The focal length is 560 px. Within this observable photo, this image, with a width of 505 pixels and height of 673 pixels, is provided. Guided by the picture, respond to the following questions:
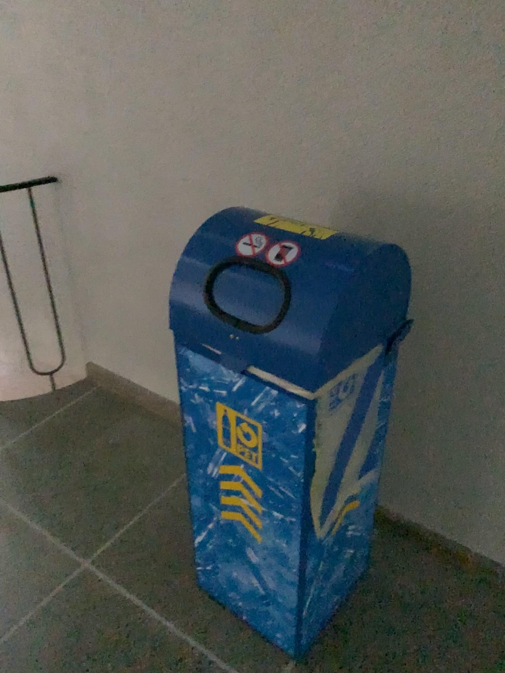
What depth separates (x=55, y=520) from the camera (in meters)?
1.86

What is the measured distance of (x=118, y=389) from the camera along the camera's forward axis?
8.11 ft

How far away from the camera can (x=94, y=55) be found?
5.76 ft

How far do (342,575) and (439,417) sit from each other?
512mm

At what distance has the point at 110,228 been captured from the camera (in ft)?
6.80

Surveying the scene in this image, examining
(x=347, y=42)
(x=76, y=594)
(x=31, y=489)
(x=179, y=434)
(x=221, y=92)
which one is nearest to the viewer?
(x=347, y=42)

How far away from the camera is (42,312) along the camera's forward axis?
2676 millimetres

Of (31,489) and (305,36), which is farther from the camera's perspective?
(31,489)

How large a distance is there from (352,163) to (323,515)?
33.6 inches

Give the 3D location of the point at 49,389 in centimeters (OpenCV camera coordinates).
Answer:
(-100, 30, 277)

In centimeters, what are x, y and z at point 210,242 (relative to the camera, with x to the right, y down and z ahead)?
(-8, -18, 114)

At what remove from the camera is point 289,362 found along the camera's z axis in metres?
1.02

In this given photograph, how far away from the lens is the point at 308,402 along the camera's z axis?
1.04 metres

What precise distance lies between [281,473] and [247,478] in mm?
126

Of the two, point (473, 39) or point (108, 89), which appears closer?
point (473, 39)

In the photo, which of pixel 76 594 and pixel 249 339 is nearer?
pixel 249 339

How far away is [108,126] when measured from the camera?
1852 millimetres

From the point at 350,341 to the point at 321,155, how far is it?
0.59 metres

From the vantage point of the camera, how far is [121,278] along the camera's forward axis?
217 cm

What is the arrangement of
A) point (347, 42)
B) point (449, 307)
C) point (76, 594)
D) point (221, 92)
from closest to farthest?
point (347, 42)
point (449, 307)
point (221, 92)
point (76, 594)

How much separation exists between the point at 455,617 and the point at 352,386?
873mm

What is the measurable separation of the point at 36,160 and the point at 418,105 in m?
1.54

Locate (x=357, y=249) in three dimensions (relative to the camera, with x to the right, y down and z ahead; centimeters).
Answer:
(20, -15, 103)
